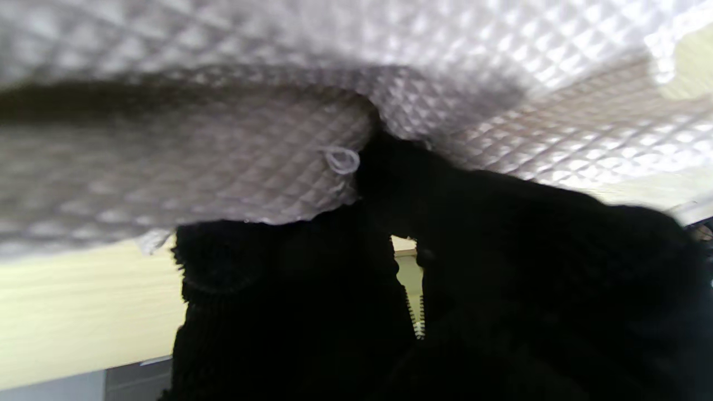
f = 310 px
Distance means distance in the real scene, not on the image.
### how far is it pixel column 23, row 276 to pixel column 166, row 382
45.1 cm

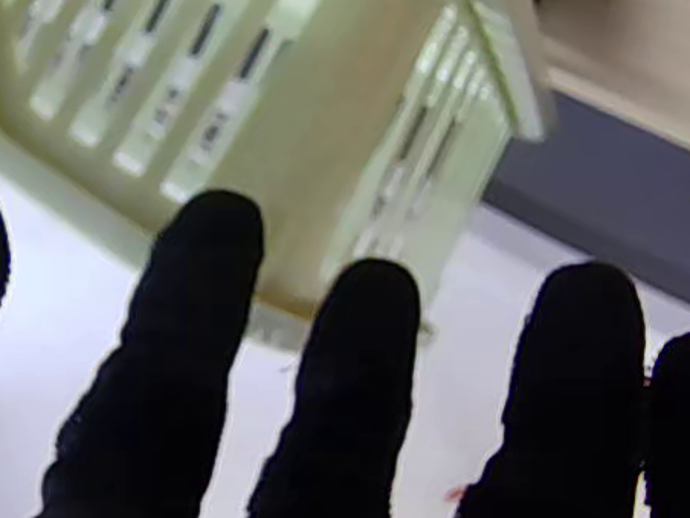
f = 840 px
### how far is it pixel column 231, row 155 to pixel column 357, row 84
4.5 cm

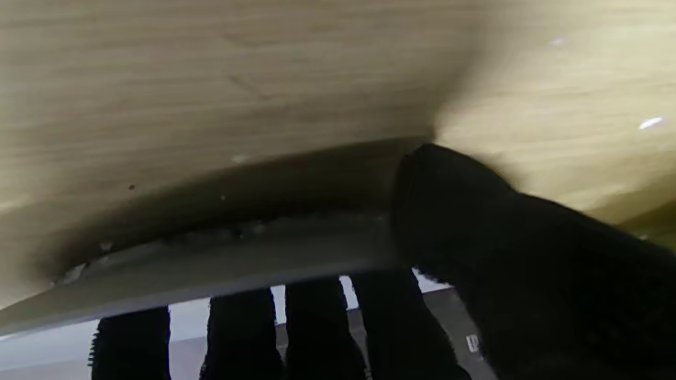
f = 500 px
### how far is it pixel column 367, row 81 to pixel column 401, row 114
1.7 cm

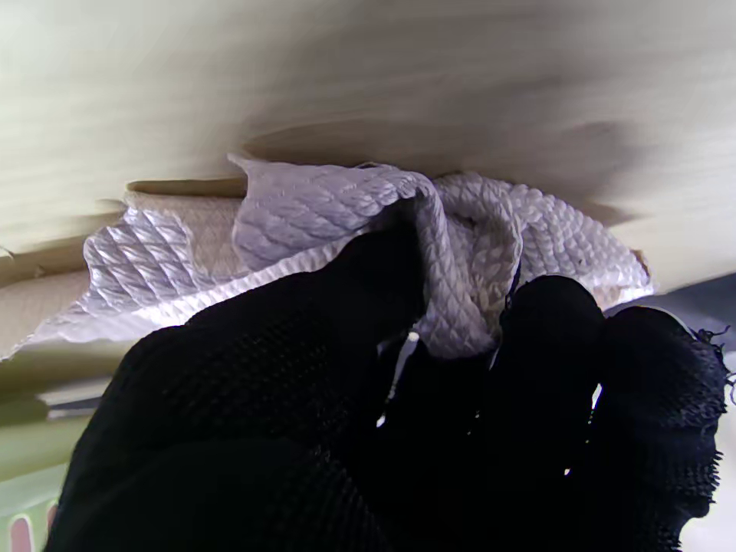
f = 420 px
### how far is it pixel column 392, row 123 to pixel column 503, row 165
3.4 cm

